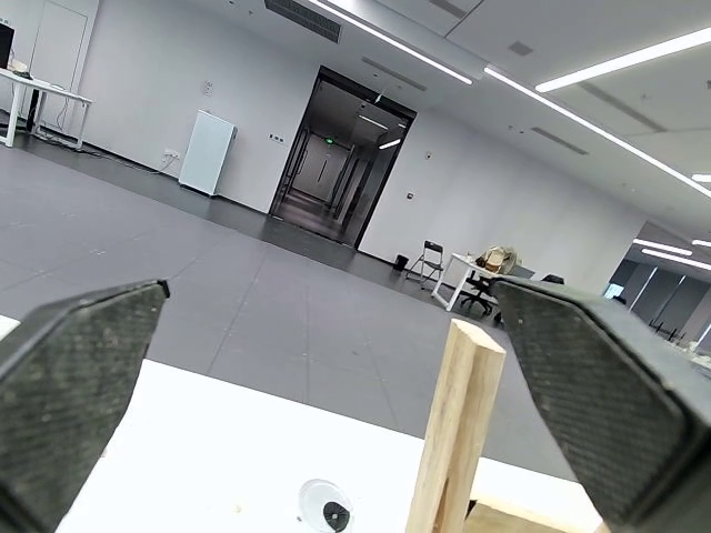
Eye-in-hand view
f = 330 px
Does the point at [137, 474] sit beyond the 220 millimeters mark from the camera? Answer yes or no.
yes

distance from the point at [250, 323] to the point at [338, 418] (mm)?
Roughly 1855 millimeters.

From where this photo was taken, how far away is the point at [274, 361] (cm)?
The point at [274, 361] sits about 190.0 centimeters away.

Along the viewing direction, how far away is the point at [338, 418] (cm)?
It's roughly 43.8 centimeters from the lens.

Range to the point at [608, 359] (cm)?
I'd estimate 5.6 centimeters.

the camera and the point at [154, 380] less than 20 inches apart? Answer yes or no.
yes

